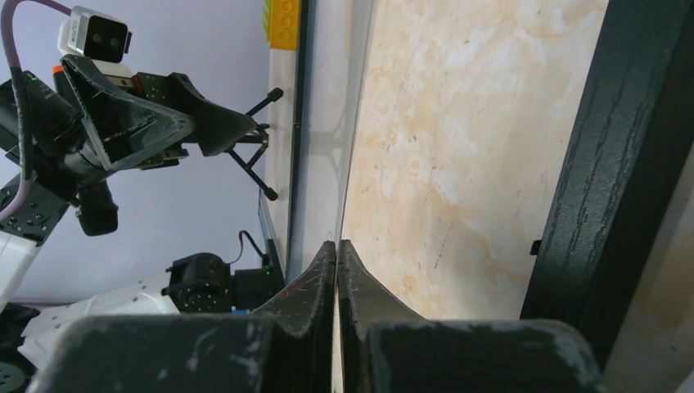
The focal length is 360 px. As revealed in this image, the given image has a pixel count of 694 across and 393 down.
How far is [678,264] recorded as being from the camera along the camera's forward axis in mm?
71

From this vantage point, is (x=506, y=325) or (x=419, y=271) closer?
(x=506, y=325)

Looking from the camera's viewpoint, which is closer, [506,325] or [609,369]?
[506,325]

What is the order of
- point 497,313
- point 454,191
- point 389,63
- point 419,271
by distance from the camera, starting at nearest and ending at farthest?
point 497,313 → point 454,191 → point 419,271 → point 389,63

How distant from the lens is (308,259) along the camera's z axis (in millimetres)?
381

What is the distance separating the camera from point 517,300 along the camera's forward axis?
0.110 meters

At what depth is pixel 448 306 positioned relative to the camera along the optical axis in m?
0.144

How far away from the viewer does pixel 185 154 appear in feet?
1.286

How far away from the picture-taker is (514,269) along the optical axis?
111 millimetres

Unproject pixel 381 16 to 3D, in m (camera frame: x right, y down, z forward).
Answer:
(0.020, -0.104, 0.201)

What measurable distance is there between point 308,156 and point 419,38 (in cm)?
22.1

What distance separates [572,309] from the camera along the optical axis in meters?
0.085

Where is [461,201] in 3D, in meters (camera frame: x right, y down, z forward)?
(0.044, 0.001, 0.137)

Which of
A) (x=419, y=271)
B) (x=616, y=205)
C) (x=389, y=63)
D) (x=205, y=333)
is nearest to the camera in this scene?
(x=205, y=333)

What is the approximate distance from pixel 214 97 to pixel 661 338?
0.747 meters

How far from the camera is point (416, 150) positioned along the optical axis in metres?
0.167

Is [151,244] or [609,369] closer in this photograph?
[609,369]

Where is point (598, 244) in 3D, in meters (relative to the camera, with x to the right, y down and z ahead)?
(0.057, 0.010, 0.080)

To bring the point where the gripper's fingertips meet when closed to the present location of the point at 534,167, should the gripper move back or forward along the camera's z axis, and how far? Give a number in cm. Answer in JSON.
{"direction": "back", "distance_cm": 4.5}

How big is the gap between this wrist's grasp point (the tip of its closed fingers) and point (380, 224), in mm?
62

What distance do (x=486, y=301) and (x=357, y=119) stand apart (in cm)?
15.3

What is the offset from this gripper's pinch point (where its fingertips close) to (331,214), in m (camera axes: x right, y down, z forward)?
(-0.010, -0.007, 0.149)

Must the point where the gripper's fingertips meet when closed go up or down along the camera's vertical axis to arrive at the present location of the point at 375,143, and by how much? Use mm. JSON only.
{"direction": "up", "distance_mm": 53}

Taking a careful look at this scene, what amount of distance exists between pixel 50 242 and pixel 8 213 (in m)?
0.470

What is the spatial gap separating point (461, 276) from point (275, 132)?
51.0cm

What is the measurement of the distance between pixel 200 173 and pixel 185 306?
1.161ft

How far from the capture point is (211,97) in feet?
2.300
